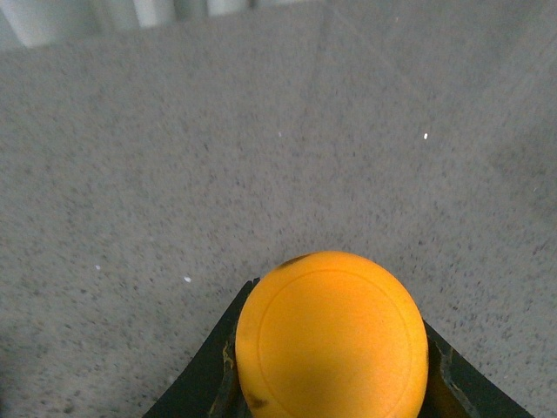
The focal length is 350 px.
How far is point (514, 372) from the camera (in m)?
0.199
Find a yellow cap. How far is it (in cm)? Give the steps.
Location: (332, 340)
Endpoints: (237, 334), (425, 334)
Span in the image = 425 - 237 = 188 px
Actual span: about 3.8 cm
Depth = focal length * actual span / span in the image = 350 * 3.8 / 188 = 7.1 cm
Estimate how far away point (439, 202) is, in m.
0.262
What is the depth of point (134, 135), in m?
0.273
